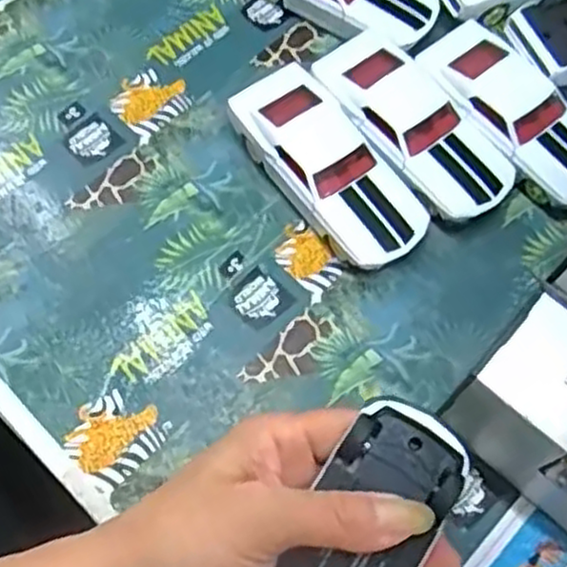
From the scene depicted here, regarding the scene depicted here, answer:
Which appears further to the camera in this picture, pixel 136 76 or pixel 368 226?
pixel 136 76

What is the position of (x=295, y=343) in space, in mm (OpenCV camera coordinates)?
(7, 31, 389)

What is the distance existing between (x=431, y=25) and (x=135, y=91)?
18.5 cm

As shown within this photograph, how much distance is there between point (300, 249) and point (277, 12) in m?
0.169

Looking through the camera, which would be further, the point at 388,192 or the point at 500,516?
the point at 388,192

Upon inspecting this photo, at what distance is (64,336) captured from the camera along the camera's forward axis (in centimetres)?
38.8

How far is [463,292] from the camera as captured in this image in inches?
15.89

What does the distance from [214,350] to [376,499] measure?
0.129 metres

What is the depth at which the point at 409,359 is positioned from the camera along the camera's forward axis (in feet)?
1.270

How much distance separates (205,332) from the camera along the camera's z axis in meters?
0.391

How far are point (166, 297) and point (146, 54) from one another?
16.3 centimetres

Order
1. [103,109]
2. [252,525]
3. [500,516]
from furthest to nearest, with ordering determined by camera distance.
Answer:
[103,109] > [500,516] > [252,525]

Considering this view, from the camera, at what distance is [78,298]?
395mm

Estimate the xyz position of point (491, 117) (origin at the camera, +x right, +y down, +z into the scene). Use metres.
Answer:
(0.117, -0.093, 0.413)

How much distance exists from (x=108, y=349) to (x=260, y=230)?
105 millimetres

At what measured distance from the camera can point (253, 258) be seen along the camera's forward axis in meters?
0.406

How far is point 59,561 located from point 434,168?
0.267 meters

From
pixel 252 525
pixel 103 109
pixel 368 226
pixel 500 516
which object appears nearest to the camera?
pixel 252 525

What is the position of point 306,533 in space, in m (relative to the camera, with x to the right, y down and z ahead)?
(0.008, 0.090, 0.272)

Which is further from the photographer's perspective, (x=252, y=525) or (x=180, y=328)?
(x=180, y=328)

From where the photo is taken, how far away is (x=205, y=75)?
45.5 centimetres

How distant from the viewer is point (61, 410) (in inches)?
14.71

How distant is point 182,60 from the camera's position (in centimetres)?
45.9
